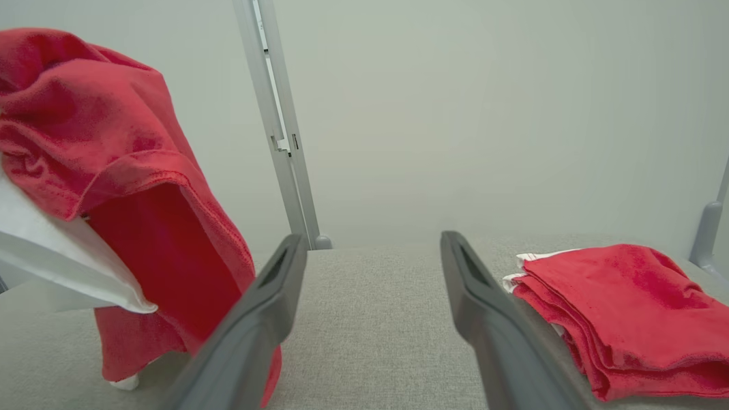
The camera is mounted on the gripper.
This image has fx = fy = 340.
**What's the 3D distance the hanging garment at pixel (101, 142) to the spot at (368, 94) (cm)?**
62.2

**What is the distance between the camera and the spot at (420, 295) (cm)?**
37.5

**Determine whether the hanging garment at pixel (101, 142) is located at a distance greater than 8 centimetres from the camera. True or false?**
True.

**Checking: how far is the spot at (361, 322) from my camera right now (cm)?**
34.2

